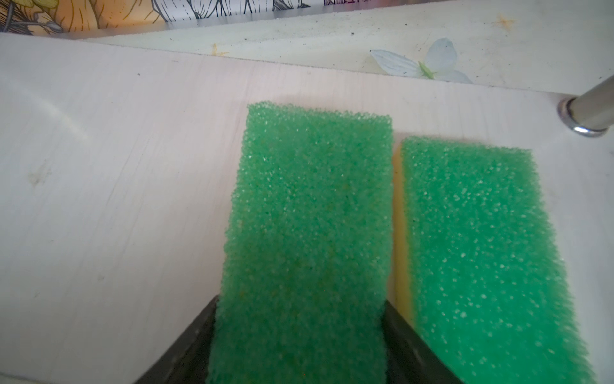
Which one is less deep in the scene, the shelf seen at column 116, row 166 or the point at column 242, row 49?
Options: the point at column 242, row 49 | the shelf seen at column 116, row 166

the shelf seen at column 116, row 166

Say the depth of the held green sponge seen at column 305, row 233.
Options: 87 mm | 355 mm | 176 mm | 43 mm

87 mm

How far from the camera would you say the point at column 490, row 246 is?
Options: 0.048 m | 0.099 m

0.099 m

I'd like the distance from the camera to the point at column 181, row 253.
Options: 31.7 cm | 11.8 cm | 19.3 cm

11.8 cm

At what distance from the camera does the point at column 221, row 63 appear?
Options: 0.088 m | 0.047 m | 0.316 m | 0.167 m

0.167 m

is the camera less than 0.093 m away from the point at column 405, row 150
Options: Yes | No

No

